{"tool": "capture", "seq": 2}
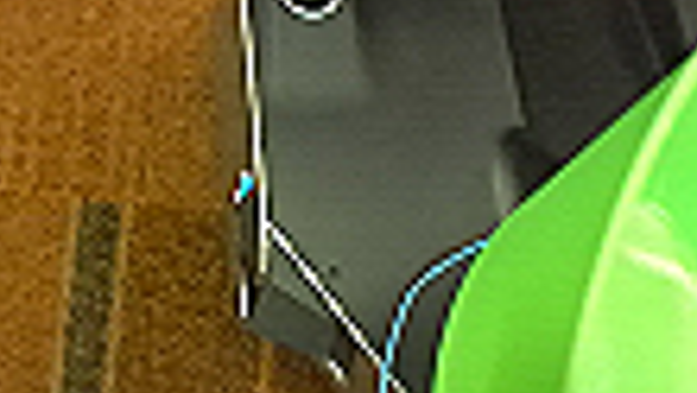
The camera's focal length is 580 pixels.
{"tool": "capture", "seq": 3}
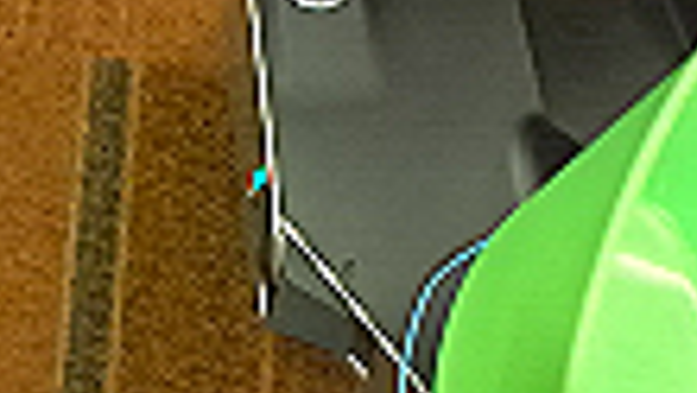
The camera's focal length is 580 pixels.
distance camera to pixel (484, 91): 47.1 centimeters
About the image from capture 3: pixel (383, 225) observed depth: 44.0 centimeters
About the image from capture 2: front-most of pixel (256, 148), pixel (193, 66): pixel (256, 148)
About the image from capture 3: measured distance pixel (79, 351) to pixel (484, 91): 54.9 centimeters
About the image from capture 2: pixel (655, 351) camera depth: 17.4 centimeters
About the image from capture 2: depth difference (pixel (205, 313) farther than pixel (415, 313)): 29.6 centimeters
